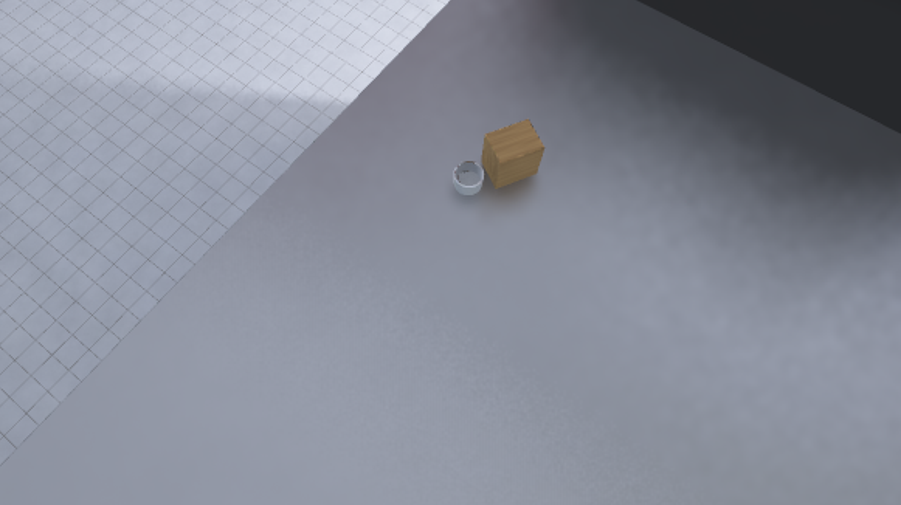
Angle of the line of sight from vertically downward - 22°
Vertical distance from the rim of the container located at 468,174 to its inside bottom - 0.02 meters
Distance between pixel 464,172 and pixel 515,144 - 0.08 meters
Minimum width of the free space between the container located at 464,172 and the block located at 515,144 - 0.01 meters
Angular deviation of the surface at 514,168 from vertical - 0°
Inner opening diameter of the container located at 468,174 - 0.03 meters
